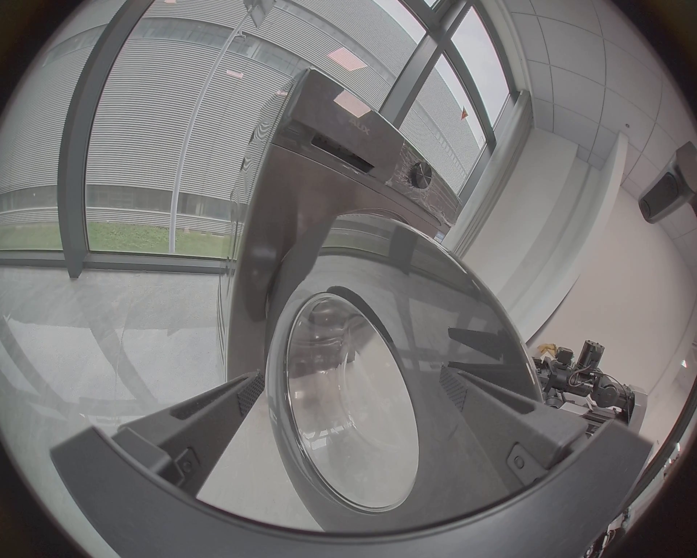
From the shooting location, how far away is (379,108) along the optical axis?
0.903 metres

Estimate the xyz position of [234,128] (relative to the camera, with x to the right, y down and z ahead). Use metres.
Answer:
(-0.512, -0.674, 0.627)

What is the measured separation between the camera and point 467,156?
152.1 cm

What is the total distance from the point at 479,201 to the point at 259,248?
2.266 m

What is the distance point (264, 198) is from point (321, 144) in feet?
0.384

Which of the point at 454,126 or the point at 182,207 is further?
the point at 454,126

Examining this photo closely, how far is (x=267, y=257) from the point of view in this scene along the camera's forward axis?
0.319 metres

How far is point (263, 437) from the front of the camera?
17.78 inches

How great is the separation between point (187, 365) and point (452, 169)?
7.623 ft

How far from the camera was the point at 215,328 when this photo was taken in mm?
687

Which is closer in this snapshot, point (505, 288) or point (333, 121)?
point (333, 121)

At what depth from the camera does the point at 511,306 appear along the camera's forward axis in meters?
2.016

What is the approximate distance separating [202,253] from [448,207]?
3.913ft

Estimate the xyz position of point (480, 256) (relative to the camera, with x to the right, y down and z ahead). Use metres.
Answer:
(1.817, -0.306, 2.254)

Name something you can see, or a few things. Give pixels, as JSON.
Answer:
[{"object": "door", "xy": [436, 313]}]

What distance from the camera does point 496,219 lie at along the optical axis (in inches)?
80.26

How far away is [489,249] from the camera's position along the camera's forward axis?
2.156 meters

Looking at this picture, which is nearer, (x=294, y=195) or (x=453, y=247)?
(x=294, y=195)
